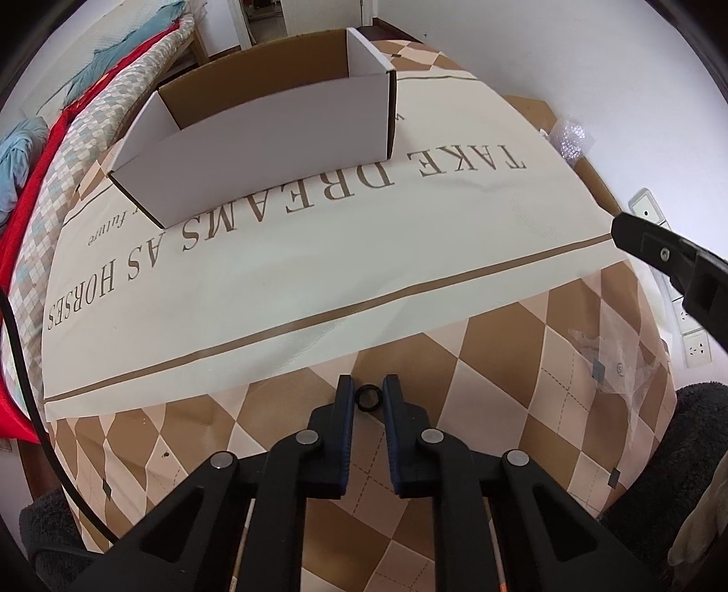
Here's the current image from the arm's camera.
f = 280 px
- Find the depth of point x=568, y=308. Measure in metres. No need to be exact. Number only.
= 0.14
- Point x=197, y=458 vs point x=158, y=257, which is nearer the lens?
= point x=197, y=458
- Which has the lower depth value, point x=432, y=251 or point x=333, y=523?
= point x=333, y=523
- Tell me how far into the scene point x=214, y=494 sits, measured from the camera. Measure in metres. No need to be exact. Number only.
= 0.05
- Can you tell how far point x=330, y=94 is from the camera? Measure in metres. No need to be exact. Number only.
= 0.11
